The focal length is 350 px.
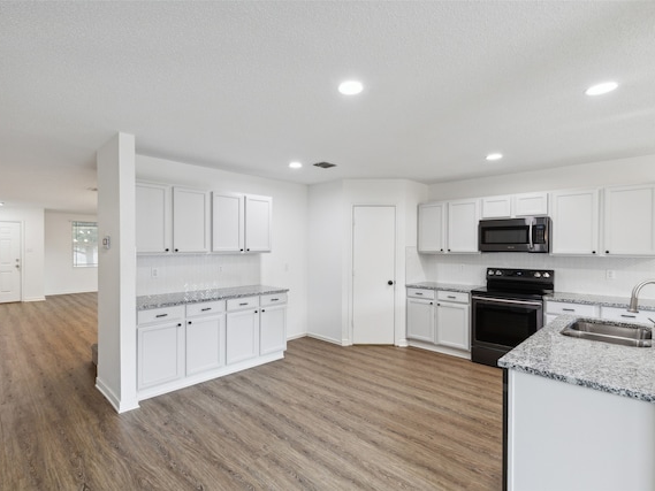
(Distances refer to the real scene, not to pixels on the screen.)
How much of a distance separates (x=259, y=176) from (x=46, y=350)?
3862 millimetres

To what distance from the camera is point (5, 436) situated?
2.62 m

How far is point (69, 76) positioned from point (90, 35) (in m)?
0.55

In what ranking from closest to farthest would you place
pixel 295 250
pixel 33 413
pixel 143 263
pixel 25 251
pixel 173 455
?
1. pixel 173 455
2. pixel 33 413
3. pixel 143 263
4. pixel 295 250
5. pixel 25 251

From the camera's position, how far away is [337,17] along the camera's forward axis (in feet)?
5.05

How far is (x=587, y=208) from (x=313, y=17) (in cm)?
396

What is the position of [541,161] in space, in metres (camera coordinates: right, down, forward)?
(2.48, -0.98, 4.18)

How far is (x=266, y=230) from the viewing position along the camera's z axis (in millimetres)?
4635

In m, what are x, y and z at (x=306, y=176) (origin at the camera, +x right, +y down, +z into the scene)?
(-0.30, -0.98, 4.97)

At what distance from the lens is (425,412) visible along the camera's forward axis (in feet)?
10.3

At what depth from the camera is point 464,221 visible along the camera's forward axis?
4.95m

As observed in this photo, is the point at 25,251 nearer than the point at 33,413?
No

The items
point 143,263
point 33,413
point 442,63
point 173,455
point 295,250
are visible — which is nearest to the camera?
point 442,63

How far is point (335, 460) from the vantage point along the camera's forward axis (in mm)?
2422

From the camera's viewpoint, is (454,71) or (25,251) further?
(25,251)

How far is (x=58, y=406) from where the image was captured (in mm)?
3103

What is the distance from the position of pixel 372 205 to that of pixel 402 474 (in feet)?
11.8

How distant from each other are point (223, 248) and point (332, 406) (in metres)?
2.15

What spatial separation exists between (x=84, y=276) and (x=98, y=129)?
9006 millimetres

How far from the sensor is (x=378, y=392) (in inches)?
139

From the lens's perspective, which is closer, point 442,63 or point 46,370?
point 442,63

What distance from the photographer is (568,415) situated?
163cm

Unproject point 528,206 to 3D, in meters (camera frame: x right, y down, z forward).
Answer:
(2.49, -0.48, 4.45)
